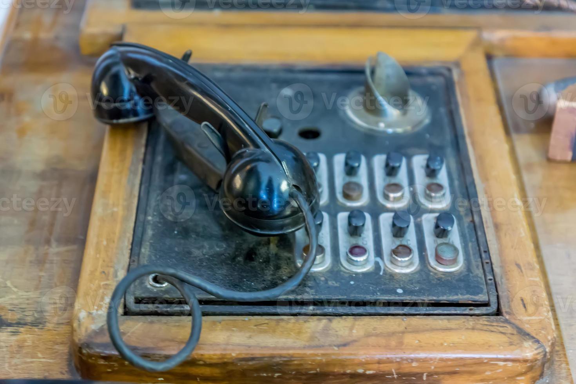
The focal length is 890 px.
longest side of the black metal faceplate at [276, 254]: 28.5 centimeters
